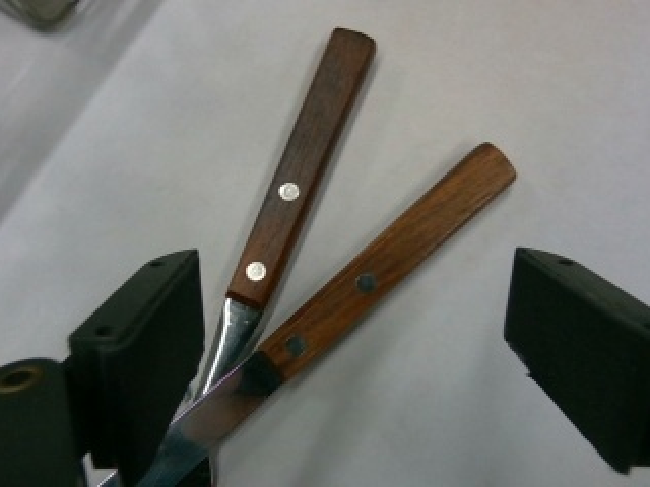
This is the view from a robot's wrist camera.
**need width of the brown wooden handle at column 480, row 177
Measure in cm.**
1.3 cm.

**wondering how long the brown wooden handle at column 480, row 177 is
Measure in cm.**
9.5 cm.

